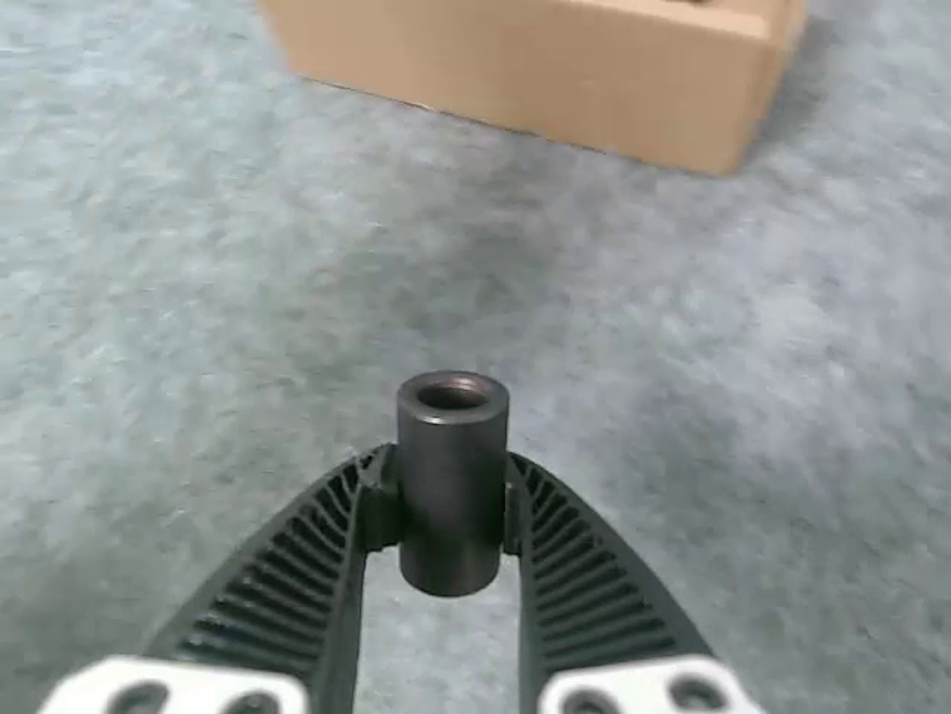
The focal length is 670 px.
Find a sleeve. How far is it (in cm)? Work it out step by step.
Pixel: (450, 476)
Edges: (452, 371), (452, 597)
Span in pixels = 597 - 371 = 226 px
True span ≈ 4.1 cm
Depth = focal length · true span / span in pixels = 670 · 4.1 / 226 = 12.2 cm
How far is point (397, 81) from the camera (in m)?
0.267
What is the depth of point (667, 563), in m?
0.205
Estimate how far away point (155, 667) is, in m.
0.073
